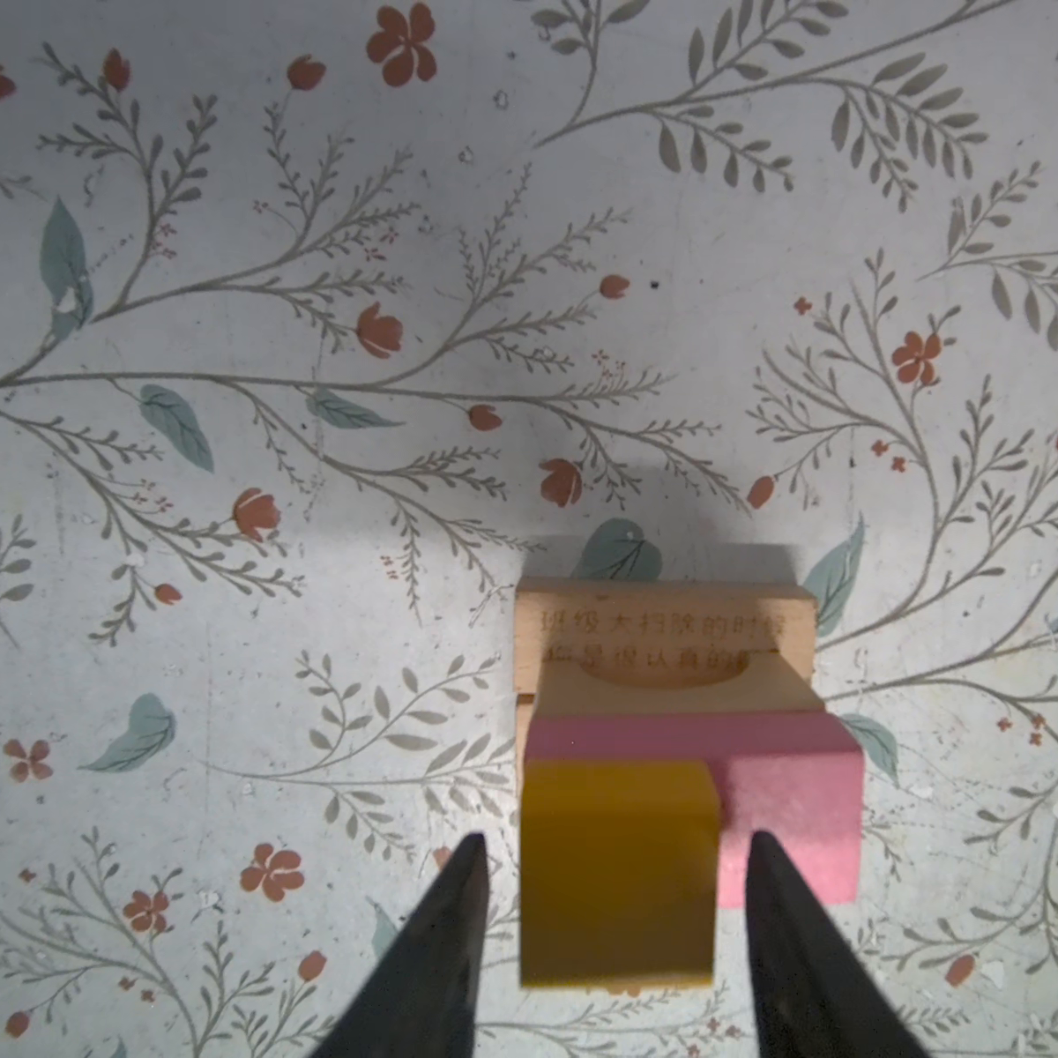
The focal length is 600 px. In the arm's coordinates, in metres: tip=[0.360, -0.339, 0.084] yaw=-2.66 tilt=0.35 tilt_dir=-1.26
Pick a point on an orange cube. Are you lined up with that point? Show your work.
Orange cube: at (615, 880)
Going straight down, the gripper lands at: (610, 873)
Error right in the image ≈ 0.001 m
Error up in the image ≈ 0.003 m
Image right, in the arm's axes = (cos(yaw), sin(yaw)) = (cos(-2.66), sin(-2.66)) = (-0.886, -0.463)
Image up, in the arm's axes = (-sin(yaw), cos(yaw)) = (0.463, -0.886)
Move = error right × image right + error up × image up = 0.001 × (-0.886, -0.463) + 0.003 × (0.463, -0.886) = (0.001, -0.003) m
Target = tip + move = (0.360, -0.339) + (0.001, -0.003) = (0.361, -0.342) m
Distance to move = √(0.001² + (-0.003)²) = 0.003 m
Lined up (within 0.02 m)? 0.003 < 0.02, so yes
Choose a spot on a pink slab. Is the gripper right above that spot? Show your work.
Pink slab: at (785, 805)
Going straight down, the gripper lands at: (610, 873)
Error right in the image ≈ 0.032 m
Error up in the image ≈ 0.005 m
Image right, in the arm's axes = (cos(yaw), sin(yaw)) = (cos(-2.66), sin(-2.66)) = (-0.886, -0.463)
Image up, in the arm's axes = (-sin(yaw), cos(yaw)) = (0.463, -0.886)
Move = error right × image right + error up × image up = 0.032 × (-0.886, -0.463) + 0.005 × (0.463, -0.886) = (-0.026, -0.019) m
Target = tip + move = (0.360, -0.339) + (-0.026, -0.019) = (0.334, -0.358) m
Distance to move = √((-0.026)² + (-0.019)²) = 0.032 m
Lined up (within 0.02 m)? 0.032 ≥ 0.02, so no
